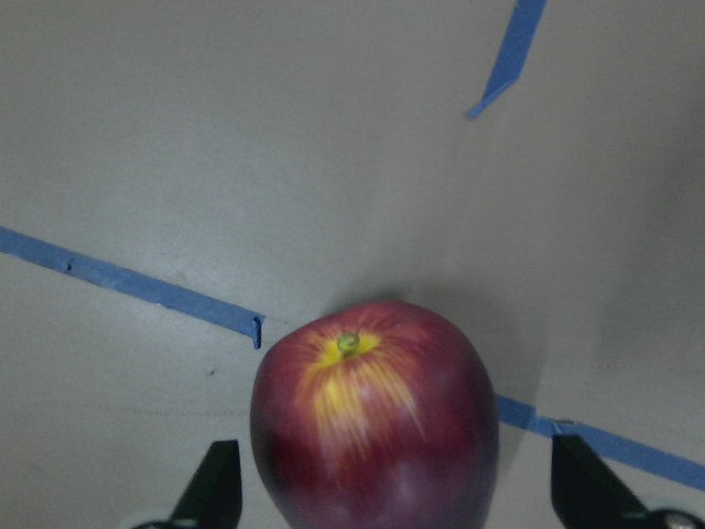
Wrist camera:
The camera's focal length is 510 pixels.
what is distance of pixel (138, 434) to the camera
205mm.
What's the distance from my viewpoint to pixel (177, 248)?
195mm.
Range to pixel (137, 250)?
196mm.
